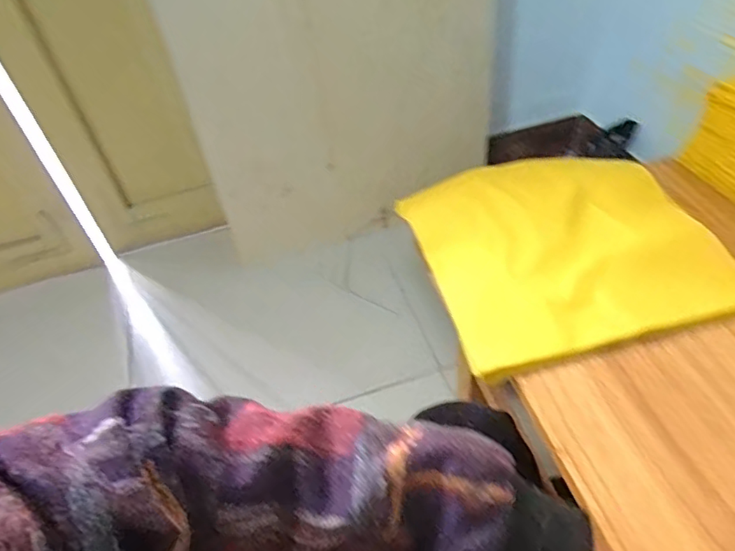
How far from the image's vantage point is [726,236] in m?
0.616

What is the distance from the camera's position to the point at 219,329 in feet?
4.525

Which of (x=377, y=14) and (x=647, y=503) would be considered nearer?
(x=647, y=503)

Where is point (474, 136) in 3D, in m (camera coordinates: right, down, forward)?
(0.240, -0.312, 1.254)

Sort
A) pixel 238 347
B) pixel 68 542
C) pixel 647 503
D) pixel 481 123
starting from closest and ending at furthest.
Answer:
pixel 68 542
pixel 647 503
pixel 481 123
pixel 238 347

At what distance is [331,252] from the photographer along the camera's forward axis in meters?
1.334

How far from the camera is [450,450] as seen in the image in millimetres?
265

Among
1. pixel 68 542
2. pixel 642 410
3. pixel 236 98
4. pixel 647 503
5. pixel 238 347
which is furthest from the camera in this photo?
pixel 238 347

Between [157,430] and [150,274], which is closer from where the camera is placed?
[157,430]

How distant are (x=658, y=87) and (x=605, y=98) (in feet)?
0.396

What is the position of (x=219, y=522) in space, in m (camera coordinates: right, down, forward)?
(-0.067, 0.112, 0.250)

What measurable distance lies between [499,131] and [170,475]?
119.1cm

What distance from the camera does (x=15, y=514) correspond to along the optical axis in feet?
0.650

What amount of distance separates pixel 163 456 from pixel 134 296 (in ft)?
3.726

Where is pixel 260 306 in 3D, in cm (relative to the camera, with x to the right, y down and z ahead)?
(-26.5, 7.7, 137.1)

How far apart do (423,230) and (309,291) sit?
754mm

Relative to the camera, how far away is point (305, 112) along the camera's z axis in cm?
114.7

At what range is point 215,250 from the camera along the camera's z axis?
1.291 metres

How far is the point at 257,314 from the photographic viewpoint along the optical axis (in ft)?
4.524

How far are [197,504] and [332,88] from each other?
1004mm

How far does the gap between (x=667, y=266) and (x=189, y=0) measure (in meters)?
0.805

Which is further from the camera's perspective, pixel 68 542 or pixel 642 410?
pixel 642 410

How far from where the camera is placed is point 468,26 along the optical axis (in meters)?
1.114
